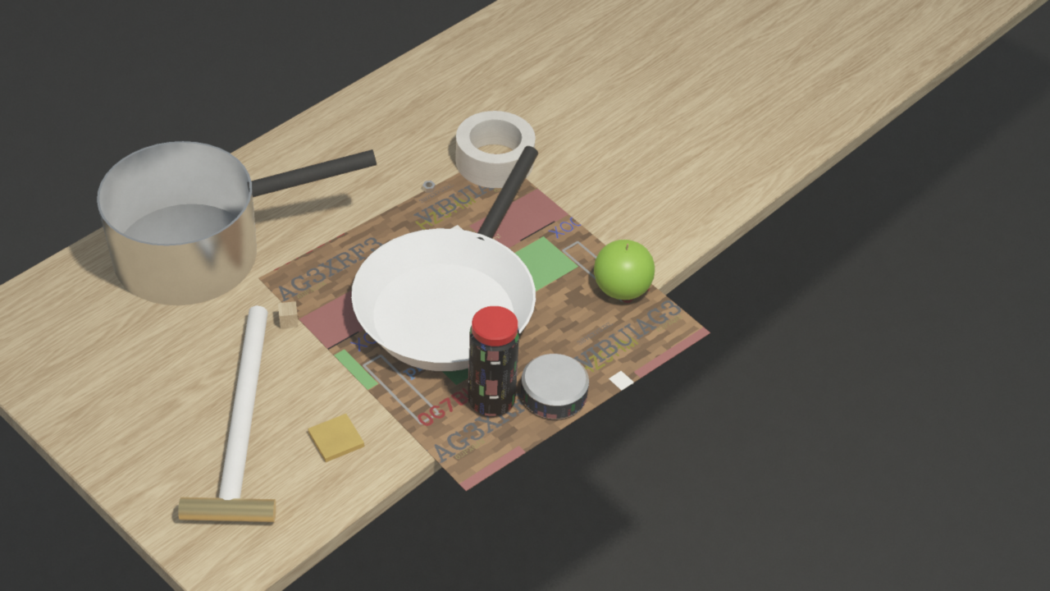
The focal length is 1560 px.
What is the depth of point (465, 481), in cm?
188.9
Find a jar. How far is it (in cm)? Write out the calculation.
Position in the image: (493, 360)
Opposite edges: (468, 359), (517, 361)
Size in pixels = sqrt((517 - 468)**2 + (361 - 359)**2) = 49 px
Real size ~ 5.9 cm
Distance from the camera = focal length * real size / size in pixels = 1560 * 5.9 / 49 = 187.8 cm
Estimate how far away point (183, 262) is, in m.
2.006
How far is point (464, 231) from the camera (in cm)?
211.9
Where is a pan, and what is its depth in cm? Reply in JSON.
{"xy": [443, 286], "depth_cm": 210.4}
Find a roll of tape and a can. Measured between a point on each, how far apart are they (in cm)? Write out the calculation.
Roll of tape: at (491, 134), depth ~ 229.7 cm
Can: at (554, 386), depth ~ 195.2 cm
Offset across the image ~ 36.1 cm
Depth offset = 229.7 - 195.2 = 34.5 cm
Straight-line distance = sqrt(offset across the image**2 + depth offset**2) = sqrt(36.1**2 + 34.5**2) = 49.9 cm
